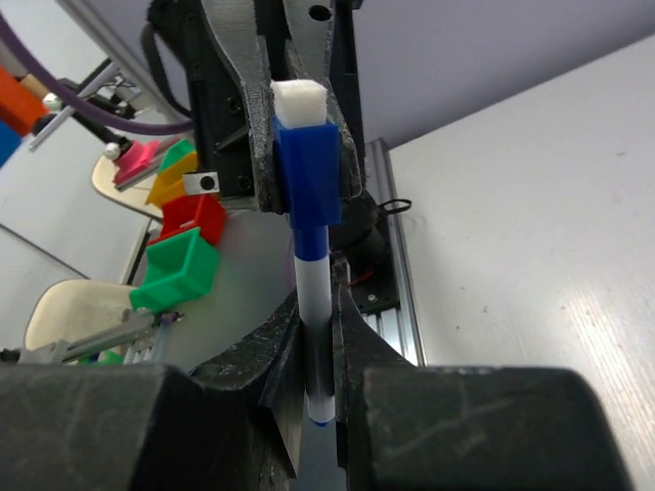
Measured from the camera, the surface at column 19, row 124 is 231.5 cm away.
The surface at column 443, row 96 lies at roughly 74.8 cm from the camera.
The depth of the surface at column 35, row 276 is 218.1 cm.
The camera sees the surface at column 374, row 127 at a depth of 79.8 cm.
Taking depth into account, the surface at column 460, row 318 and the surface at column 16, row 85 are 287.6 cm apart.
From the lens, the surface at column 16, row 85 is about 230.6 cm away.
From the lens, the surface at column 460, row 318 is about 50.3 cm away.
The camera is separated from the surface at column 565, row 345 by 42.6 cm.
